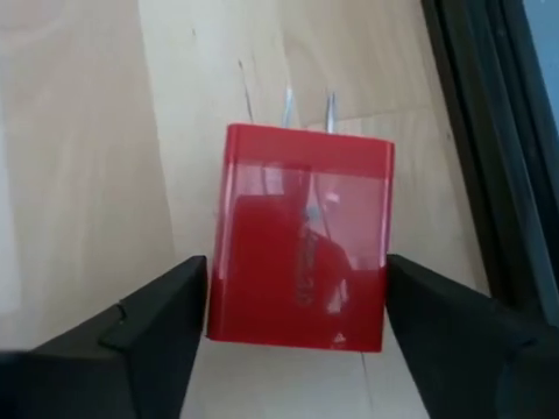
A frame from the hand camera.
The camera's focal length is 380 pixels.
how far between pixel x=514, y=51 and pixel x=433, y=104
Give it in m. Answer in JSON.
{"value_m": 0.028}

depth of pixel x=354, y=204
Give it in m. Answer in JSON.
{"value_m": 0.096}

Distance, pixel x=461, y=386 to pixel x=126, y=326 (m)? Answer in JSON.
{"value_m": 0.063}

